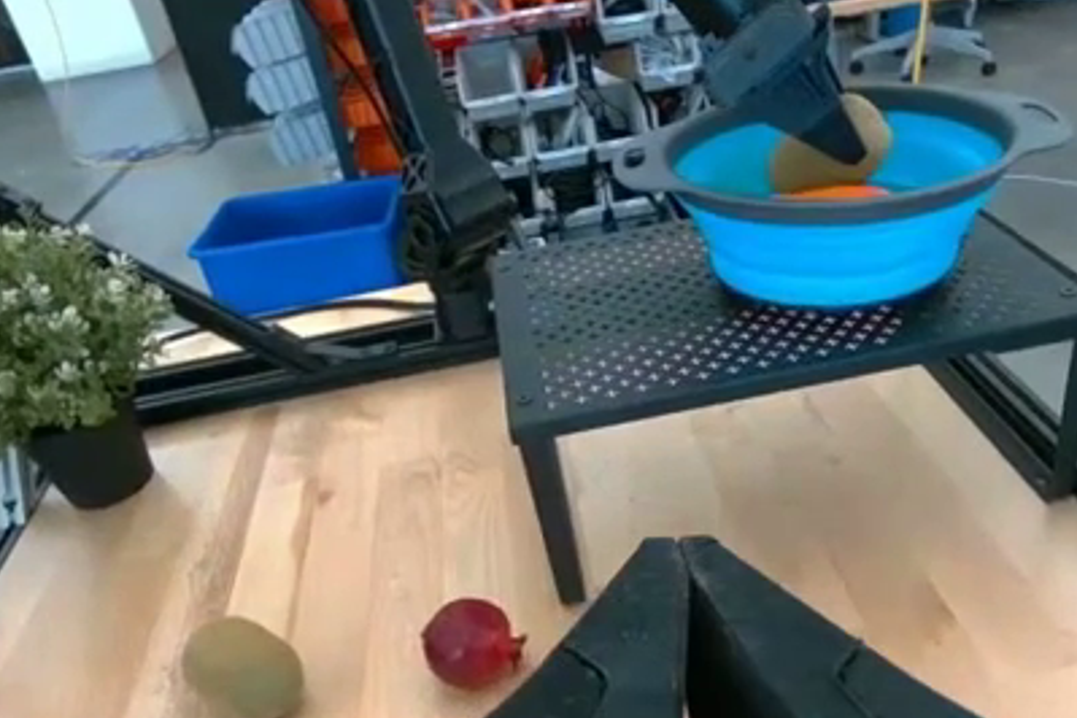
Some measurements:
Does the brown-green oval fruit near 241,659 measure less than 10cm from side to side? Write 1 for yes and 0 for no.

1

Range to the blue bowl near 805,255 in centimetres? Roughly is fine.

45

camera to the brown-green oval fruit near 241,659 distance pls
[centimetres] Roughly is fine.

46

